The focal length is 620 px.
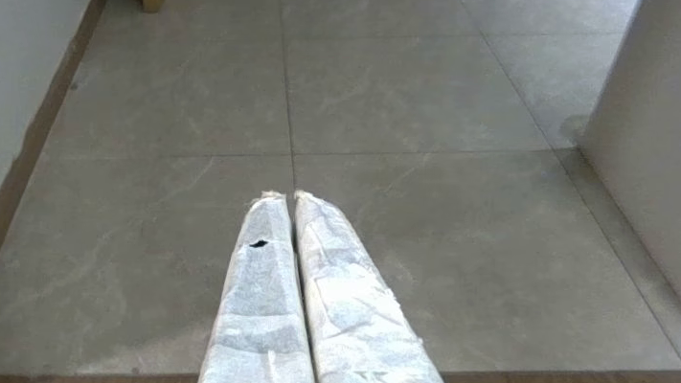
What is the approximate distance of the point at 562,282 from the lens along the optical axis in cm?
122.7

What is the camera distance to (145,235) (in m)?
1.221

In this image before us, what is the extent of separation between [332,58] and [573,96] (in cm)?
64.8

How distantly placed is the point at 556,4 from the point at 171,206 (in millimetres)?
1568

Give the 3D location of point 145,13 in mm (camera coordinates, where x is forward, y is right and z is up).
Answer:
(2054, -651, 591)

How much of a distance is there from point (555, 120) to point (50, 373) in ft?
4.353

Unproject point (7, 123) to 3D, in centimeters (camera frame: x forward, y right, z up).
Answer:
(125.0, -70.8, 15.0)

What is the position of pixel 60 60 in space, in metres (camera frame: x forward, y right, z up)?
(1.623, -0.755, 0.356)

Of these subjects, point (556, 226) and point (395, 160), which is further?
point (395, 160)

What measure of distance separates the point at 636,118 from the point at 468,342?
1.977 feet

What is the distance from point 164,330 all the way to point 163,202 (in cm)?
35.6

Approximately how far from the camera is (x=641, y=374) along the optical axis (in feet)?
3.528

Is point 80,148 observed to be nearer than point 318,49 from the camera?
Yes

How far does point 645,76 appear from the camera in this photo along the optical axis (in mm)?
1340

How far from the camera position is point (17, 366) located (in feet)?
3.109

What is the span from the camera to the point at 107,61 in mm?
1789

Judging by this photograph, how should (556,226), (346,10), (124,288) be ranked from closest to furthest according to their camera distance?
(124,288) < (556,226) < (346,10)

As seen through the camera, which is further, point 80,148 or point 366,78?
point 366,78

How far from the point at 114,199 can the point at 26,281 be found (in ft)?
0.900

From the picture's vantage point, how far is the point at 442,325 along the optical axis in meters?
1.117

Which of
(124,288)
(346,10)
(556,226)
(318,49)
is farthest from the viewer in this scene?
(346,10)

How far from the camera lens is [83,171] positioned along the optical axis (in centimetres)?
137.0

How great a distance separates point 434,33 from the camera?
2041mm
